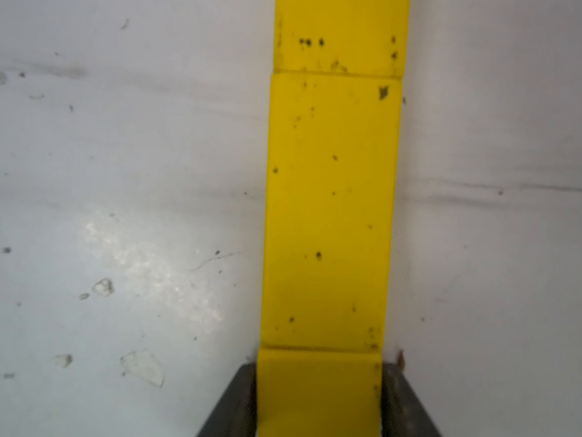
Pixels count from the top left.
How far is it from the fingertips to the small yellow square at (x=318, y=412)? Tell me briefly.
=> The gap is 1.3 centimeters.
